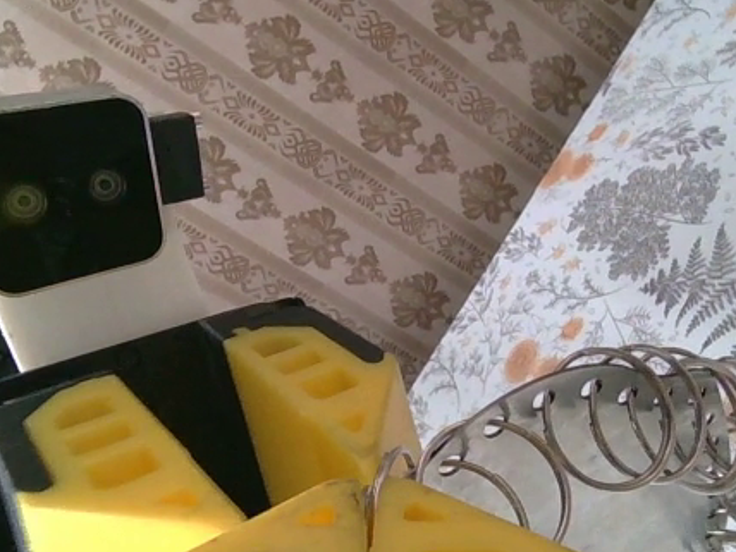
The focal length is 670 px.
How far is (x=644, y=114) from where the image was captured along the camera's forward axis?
0.590 m

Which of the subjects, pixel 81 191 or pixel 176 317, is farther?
pixel 176 317

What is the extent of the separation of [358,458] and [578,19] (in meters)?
0.731

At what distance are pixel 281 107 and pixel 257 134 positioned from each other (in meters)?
0.037

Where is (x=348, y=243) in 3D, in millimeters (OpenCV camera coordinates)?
(-22, -35, 721)

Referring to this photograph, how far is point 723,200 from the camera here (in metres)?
0.455

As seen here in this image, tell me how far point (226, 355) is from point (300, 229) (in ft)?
1.810

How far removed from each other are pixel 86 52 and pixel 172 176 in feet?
1.759

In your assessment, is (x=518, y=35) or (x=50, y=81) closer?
(x=50, y=81)

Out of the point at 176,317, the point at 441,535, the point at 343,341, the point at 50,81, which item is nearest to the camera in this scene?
the point at 441,535

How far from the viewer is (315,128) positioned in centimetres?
68.7

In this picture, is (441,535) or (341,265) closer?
(441,535)

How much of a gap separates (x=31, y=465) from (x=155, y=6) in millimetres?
606

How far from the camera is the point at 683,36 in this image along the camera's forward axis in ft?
1.958

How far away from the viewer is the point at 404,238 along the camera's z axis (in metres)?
0.735

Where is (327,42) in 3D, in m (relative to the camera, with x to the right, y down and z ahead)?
(-0.041, -0.237, 0.672)

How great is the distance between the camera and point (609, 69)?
2.464ft

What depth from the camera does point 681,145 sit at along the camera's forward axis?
1.718ft

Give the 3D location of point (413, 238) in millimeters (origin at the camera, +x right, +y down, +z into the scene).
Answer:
(50, -42, 738)

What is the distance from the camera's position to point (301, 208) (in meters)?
0.701

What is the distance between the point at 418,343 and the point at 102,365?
61.9 cm

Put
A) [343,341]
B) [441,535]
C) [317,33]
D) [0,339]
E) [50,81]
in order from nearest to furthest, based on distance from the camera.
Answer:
[441,535]
[343,341]
[0,339]
[50,81]
[317,33]

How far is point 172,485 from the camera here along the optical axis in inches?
4.18
